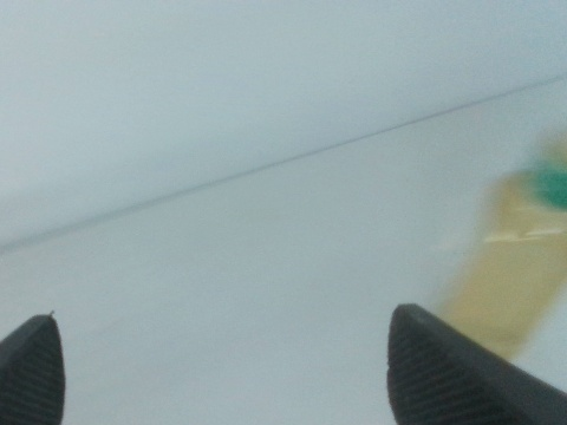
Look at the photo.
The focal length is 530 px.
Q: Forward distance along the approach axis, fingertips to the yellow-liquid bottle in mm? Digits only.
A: 181
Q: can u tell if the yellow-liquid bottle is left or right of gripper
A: right
